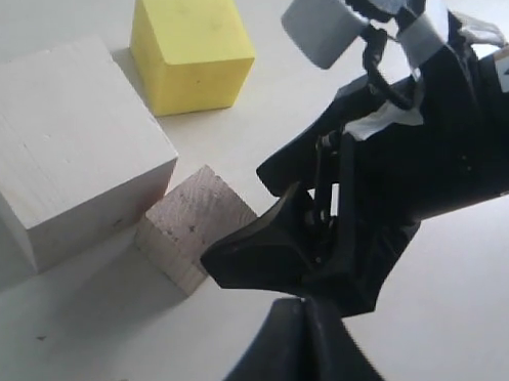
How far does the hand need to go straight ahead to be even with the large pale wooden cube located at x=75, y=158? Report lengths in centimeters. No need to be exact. 13 centimeters.
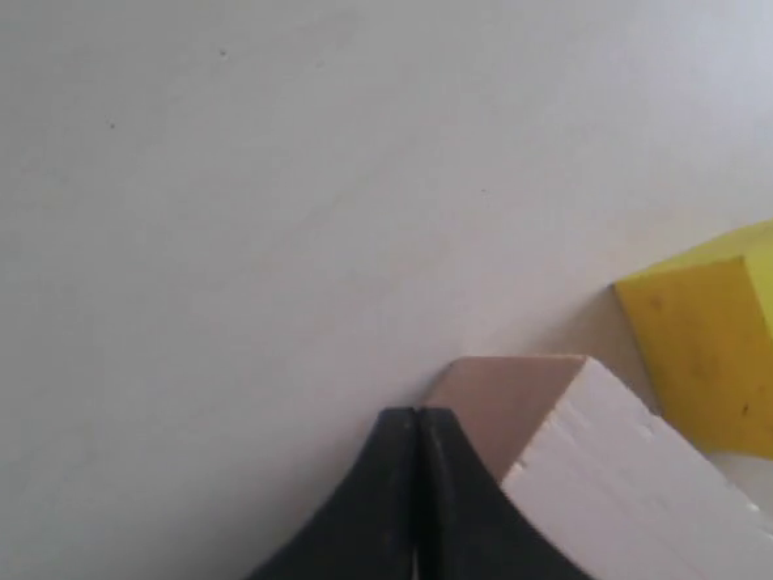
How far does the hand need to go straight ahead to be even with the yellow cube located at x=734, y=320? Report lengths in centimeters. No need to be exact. 6 centimeters.
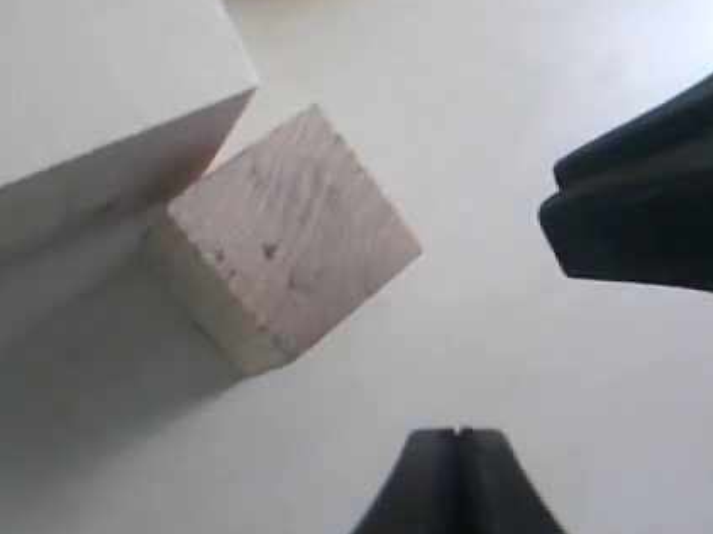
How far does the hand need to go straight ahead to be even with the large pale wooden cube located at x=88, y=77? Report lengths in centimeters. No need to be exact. 7 centimeters.
